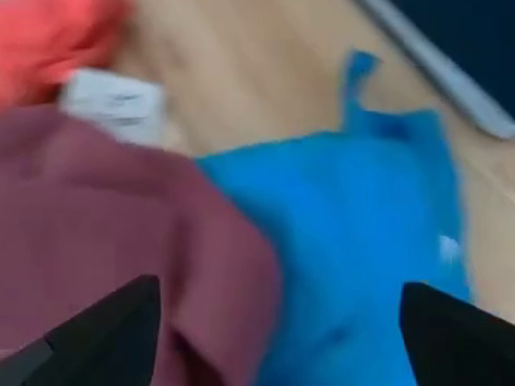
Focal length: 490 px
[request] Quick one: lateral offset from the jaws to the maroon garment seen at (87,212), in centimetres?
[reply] Left by 6.7 centimetres
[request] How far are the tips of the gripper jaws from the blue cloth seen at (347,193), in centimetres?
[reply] 9.5 centimetres
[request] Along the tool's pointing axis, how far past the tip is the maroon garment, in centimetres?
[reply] 7.6 centimetres
